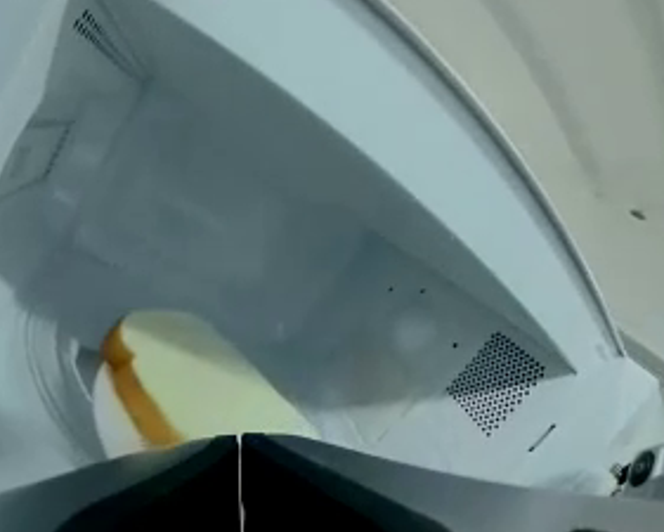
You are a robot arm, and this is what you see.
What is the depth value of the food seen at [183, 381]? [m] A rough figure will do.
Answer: 0.18
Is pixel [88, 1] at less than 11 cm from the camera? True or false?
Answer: True.
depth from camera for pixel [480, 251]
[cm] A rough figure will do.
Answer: 12
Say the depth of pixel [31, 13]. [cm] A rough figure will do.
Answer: 5
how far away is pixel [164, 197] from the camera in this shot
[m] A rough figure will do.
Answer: 0.31
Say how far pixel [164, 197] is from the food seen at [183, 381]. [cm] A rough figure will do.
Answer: 20
